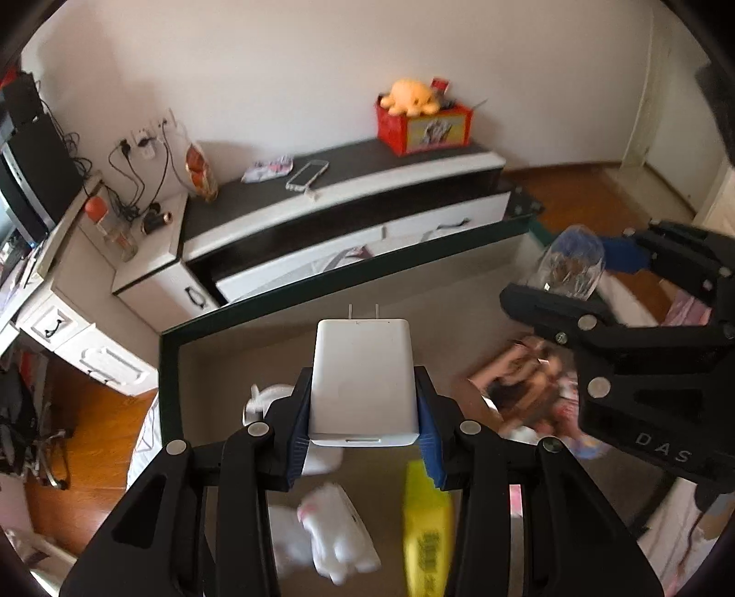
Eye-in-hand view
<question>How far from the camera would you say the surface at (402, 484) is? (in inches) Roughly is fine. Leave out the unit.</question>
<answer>5</answer>
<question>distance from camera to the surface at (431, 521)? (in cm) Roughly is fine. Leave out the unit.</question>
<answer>11</answer>
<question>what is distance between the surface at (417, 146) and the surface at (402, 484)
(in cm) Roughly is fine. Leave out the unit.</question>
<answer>102</answer>
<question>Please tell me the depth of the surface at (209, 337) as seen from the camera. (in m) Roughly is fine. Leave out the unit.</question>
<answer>0.16</answer>
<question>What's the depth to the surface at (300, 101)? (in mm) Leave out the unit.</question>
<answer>787</answer>
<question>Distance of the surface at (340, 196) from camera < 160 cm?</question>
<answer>yes</answer>
